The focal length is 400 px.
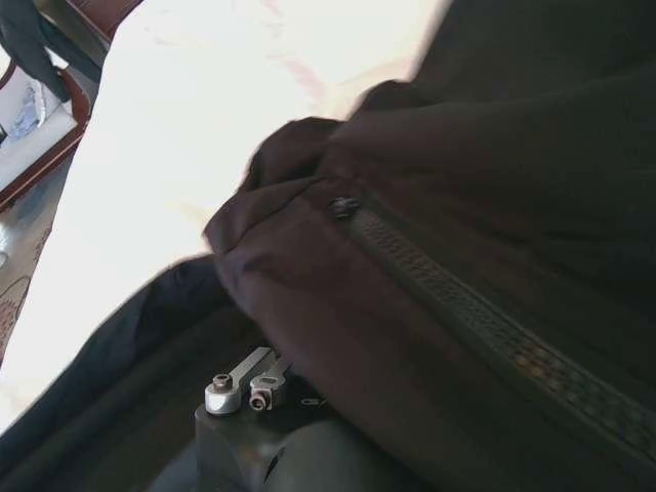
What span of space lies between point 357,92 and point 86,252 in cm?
36.9

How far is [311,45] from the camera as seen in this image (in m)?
0.452

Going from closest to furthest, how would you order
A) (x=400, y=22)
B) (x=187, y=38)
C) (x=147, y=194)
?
1. (x=400, y=22)
2. (x=147, y=194)
3. (x=187, y=38)

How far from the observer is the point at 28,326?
48.3 centimetres

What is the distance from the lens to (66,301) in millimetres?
452

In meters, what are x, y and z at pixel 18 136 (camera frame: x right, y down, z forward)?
(-2.032, -0.750, 2.645)

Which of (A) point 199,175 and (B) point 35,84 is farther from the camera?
(B) point 35,84

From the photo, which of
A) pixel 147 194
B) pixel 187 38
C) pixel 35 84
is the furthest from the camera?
pixel 35 84

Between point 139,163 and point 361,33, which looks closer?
point 361,33

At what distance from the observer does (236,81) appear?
499 mm

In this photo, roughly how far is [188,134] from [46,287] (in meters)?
0.266

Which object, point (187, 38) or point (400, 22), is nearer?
point (400, 22)

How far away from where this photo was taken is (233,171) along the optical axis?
1.309 ft

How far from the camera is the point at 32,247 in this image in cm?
264.2

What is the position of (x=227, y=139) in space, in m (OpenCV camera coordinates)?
(-0.104, -0.118, 0.431)

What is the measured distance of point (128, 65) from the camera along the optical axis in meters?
0.922

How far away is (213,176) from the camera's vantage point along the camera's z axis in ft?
1.361

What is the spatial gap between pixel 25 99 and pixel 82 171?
9.054 ft

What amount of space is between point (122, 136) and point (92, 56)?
2.247 m

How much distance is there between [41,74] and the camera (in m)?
2.270

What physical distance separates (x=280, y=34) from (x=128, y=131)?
0.304m

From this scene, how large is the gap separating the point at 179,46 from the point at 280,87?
47.0 cm

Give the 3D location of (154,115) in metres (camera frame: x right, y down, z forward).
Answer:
(-0.263, -0.208, 0.618)
